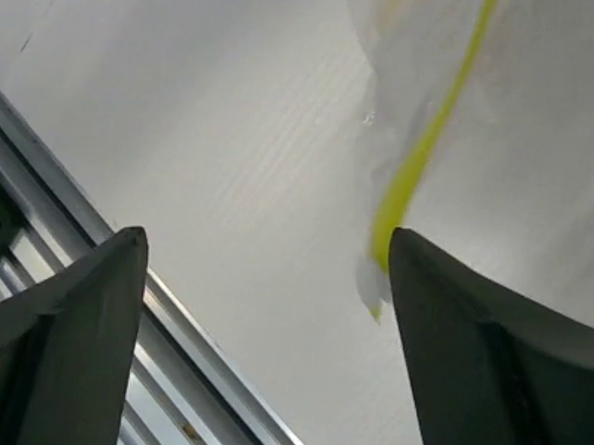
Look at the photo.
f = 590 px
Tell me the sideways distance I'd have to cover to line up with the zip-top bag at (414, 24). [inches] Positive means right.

2.8

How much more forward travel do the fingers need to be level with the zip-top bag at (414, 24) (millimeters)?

156

